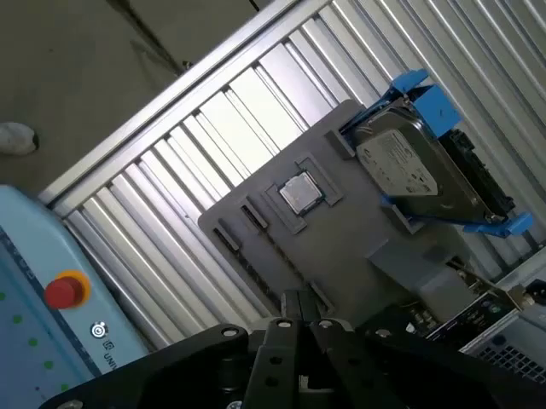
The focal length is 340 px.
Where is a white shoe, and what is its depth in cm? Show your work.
Location: (18, 138)
Endpoints: (19, 123), (19, 154)
Size in the image = 154 - 123 = 31 px
Actual size ≈ 10.0 cm
Distance from the camera = focal length * actual size / size in the image = 340 * 10.0 / 31 = 109.7 cm
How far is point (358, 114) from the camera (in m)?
0.307
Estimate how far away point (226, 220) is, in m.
0.348
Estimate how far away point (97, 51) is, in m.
1.106
